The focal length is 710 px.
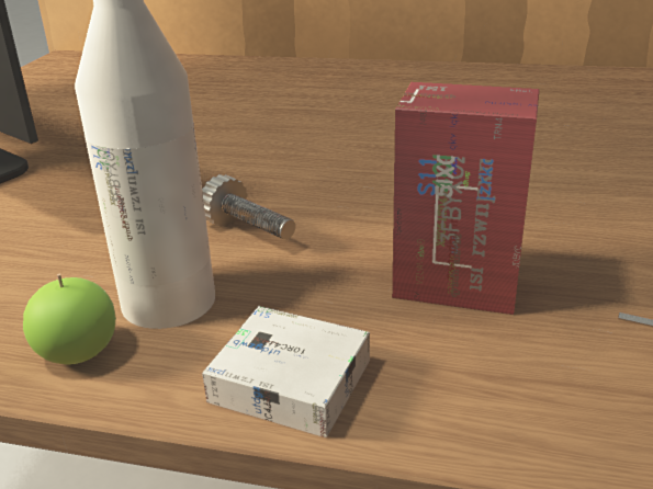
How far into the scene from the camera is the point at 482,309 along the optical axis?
1.830 feet

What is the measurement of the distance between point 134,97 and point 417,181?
0.21m

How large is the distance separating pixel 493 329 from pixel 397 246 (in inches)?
3.72

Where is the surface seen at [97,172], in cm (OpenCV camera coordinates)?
(-16.0, -5.0, 49.7)

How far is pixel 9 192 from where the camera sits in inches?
30.26

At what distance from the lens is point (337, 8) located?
1.13 meters

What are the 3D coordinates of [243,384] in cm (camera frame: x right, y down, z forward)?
(-5.3, 8.9, 45.5)

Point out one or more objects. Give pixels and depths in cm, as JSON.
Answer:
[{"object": "bolt", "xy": [233, 205], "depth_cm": 66.1}, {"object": "bottle", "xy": [139, 136], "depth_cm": 47.2}, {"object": "box", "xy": [289, 370], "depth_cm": 46.5}]

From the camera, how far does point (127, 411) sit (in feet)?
1.56

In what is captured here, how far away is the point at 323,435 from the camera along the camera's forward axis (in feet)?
1.47

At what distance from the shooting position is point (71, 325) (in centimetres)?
48.5

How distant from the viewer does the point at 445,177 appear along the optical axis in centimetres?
51.0

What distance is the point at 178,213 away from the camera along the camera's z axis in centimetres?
51.1
